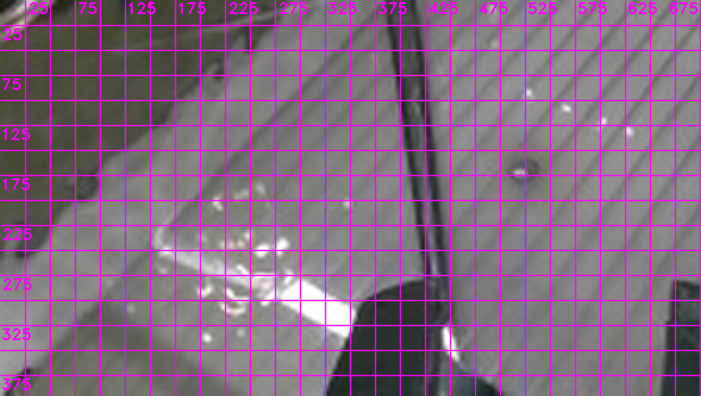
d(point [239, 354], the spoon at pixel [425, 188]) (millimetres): 66
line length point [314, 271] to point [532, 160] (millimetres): 66
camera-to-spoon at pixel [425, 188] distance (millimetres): 236
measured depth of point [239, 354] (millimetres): 216
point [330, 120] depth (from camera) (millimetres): 257
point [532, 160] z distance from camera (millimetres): 235
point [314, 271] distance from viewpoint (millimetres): 226
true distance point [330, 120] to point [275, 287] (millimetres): 57
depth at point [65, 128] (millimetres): 227
